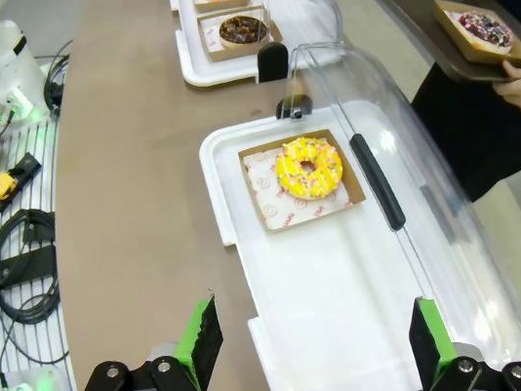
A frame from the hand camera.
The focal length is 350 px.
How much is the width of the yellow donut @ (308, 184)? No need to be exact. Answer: 9 cm
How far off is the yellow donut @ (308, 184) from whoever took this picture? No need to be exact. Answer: 48 cm
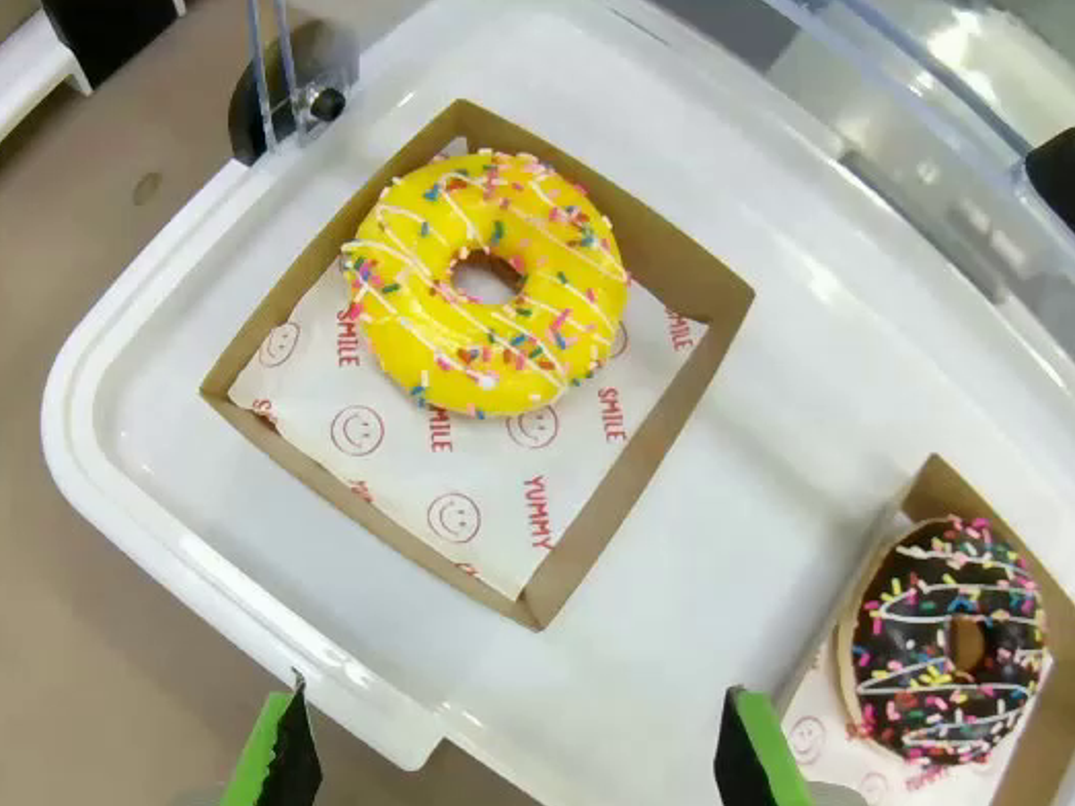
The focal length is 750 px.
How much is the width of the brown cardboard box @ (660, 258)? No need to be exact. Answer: 14 cm
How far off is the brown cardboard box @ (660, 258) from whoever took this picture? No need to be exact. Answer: 25 cm
